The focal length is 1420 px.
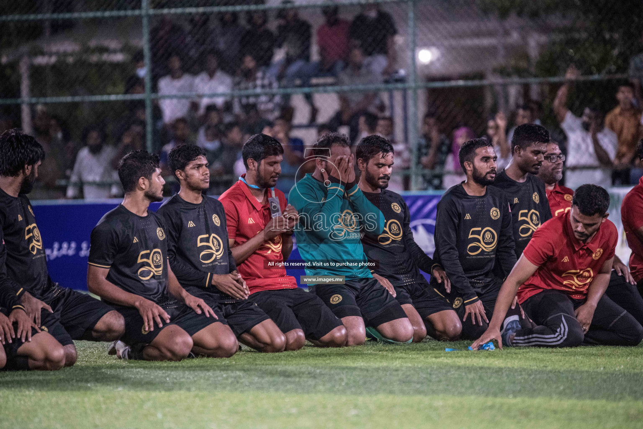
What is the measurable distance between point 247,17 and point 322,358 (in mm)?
12521

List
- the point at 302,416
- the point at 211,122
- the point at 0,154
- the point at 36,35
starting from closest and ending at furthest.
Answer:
the point at 302,416
the point at 0,154
the point at 211,122
the point at 36,35

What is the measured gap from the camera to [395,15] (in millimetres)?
23953

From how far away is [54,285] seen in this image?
32.8 ft

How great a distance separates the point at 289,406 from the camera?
6902mm

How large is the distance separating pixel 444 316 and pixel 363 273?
76 centimetres

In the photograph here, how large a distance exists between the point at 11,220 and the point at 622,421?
460cm

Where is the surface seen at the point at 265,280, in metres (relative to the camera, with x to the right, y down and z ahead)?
(-0.44, 0.52, 11.09)

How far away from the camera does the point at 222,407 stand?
691cm

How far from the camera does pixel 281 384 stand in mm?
7910

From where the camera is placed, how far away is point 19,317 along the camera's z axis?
8.84m

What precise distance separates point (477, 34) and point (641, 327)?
16.8 metres

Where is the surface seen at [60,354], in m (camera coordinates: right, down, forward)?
(-1.64, 0.88, 8.95)

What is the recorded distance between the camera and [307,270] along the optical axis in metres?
11.6

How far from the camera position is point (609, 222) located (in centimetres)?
1043

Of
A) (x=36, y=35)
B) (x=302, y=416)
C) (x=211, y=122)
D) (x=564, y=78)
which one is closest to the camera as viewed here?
(x=302, y=416)

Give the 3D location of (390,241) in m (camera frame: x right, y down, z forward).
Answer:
(0.57, 0.22, 11.80)

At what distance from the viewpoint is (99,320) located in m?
9.62

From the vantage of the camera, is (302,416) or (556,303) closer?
(302,416)

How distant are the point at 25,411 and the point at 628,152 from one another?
11290 mm

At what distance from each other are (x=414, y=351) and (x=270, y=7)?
24.0 feet

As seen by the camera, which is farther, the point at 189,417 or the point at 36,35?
the point at 36,35

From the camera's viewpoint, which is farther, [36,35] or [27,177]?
[36,35]
